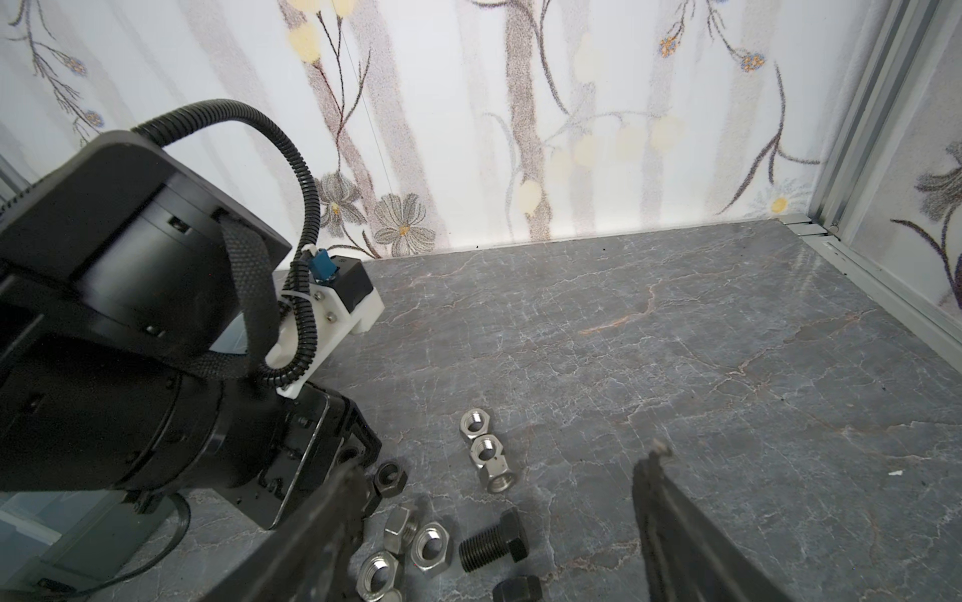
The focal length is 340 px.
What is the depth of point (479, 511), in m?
0.238
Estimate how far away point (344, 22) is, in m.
0.393
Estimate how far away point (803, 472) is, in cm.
22.0
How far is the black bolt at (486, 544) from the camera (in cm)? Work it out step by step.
Physical span ≈ 4.4 cm
Edges: (459, 554), (524, 531)
Span in the image = sqrt((524 - 459)^2 + (554 - 531)^2) = 69 px
Distance = focal length * physical span / span in the image = 340 * 4.4 / 69 = 21.7 cm
